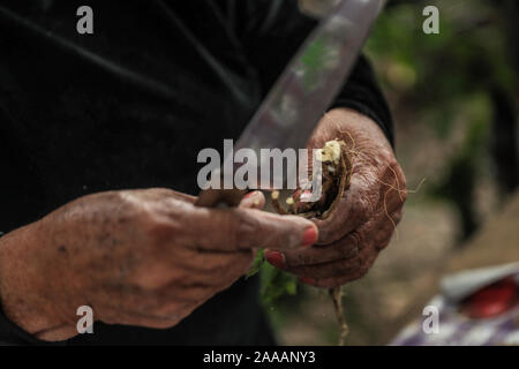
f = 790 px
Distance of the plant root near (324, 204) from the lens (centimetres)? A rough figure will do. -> 54
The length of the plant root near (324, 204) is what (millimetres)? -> 136
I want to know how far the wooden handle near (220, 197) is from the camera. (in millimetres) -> 444
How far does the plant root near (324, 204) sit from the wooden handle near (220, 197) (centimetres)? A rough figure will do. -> 12
